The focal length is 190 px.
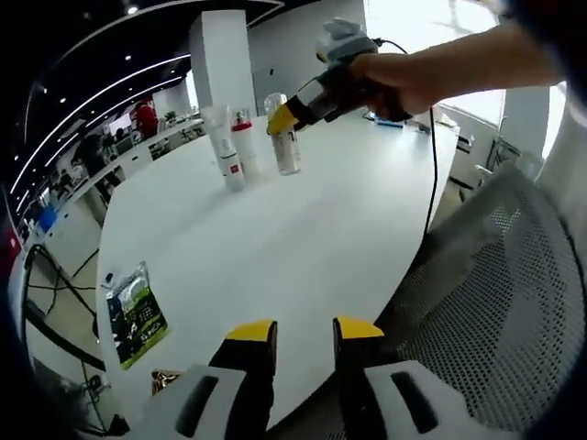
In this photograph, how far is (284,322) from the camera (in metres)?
0.18

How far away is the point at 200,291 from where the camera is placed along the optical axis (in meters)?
0.22

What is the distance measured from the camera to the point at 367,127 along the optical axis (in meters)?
0.72

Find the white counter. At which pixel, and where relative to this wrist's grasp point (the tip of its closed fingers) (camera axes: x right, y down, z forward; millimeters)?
[303,238], offset (4, -41, 147)

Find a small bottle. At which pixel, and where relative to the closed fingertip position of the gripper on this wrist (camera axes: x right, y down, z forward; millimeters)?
[232, 165], offset (-133, -180, 220)

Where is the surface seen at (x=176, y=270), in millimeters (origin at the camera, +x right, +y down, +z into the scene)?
(-187, 58, 241)

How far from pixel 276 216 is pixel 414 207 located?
0.24 m

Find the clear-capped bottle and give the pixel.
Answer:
(284, 139)

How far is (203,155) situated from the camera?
0.63 m

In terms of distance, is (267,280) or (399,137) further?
(399,137)

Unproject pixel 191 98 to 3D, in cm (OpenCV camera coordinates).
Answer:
(-331.4, -399.1, 403.7)

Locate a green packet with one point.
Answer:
(135, 312)

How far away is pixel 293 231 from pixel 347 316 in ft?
0.47

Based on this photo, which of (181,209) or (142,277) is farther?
(181,209)

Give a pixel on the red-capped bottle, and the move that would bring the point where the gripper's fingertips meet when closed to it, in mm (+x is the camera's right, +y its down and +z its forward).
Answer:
[244,143], offset (-116, -232, 231)

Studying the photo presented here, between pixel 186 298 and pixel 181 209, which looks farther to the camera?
pixel 181 209

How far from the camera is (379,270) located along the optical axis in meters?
0.22

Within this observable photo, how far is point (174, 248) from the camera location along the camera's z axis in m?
0.28

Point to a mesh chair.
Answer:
(495, 302)

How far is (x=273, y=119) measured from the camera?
21.3cm

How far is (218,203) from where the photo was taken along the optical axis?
35.7 cm

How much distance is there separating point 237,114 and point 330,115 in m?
0.22

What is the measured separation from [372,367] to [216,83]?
2.96m
